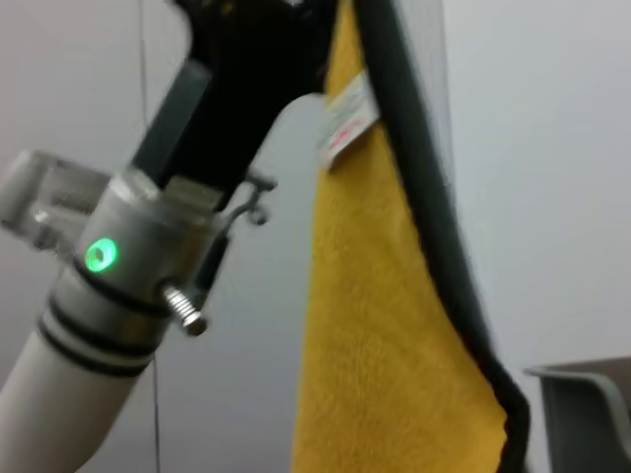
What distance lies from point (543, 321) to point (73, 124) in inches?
21.87

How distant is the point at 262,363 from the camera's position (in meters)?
0.773

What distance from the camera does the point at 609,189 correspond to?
2.284ft

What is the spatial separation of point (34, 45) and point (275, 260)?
0.345 metres

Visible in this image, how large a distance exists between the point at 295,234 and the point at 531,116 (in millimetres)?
302

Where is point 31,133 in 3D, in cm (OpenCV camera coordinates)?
(-29.7, -10.7, 73.1)

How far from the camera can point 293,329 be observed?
793 millimetres

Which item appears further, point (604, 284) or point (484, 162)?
point (484, 162)

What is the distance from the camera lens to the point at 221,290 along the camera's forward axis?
2.543ft

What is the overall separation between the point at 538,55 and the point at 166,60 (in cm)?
42.0

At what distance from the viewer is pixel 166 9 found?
798 millimetres

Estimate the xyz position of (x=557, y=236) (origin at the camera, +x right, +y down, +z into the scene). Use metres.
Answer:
(0.263, 0.000, 0.752)

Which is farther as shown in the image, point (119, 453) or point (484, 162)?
point (484, 162)

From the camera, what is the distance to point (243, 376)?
2.503ft

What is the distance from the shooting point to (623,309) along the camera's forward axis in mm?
678

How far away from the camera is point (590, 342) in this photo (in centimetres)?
71.0

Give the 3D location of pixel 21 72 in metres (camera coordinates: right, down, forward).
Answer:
(-0.309, -0.172, 0.734)

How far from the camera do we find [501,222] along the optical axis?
0.830 meters

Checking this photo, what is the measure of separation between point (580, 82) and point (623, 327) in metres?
0.257

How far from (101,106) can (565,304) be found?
54.5 centimetres
